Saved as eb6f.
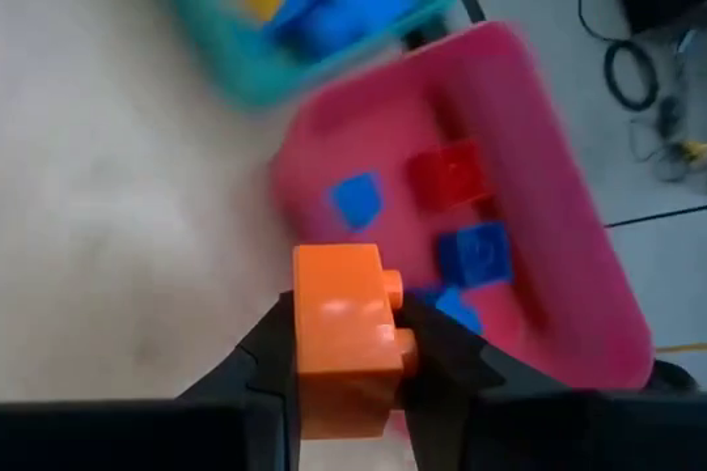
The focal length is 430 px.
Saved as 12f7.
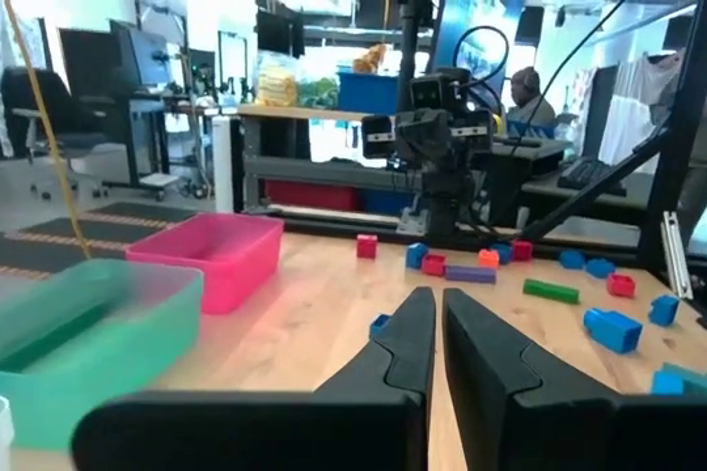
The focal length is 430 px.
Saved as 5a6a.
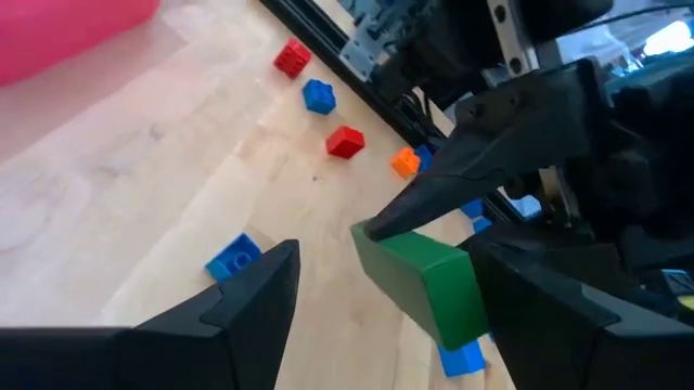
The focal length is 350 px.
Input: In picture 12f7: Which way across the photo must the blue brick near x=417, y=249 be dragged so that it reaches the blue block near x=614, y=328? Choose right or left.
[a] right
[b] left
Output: a
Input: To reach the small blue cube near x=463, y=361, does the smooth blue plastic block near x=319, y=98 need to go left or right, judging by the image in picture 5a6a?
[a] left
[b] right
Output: b
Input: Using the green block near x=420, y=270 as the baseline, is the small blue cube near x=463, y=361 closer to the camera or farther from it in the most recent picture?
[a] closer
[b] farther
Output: b
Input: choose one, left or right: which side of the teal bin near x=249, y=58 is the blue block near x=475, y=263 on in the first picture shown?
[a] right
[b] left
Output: a
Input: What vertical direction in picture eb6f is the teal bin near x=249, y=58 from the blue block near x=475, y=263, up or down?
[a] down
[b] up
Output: b
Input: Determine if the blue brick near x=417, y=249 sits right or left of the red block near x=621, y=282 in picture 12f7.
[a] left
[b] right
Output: a
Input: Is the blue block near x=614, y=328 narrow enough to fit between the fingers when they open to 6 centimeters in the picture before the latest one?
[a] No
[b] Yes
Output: b
